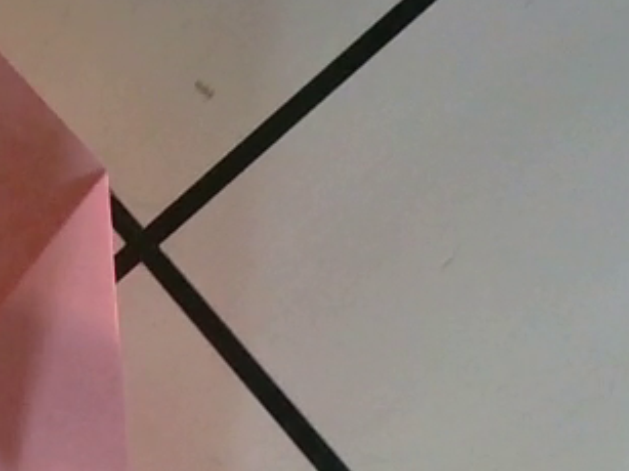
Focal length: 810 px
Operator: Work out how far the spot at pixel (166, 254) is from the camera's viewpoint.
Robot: Close to 132 mm.
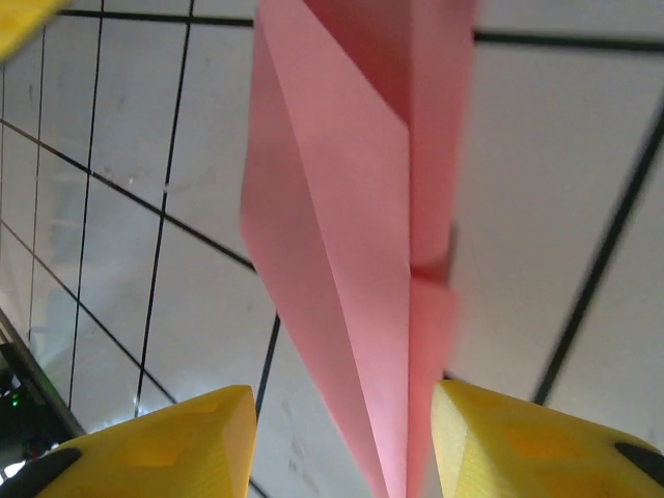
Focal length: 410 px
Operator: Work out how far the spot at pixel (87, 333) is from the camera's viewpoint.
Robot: Close to 302 mm.
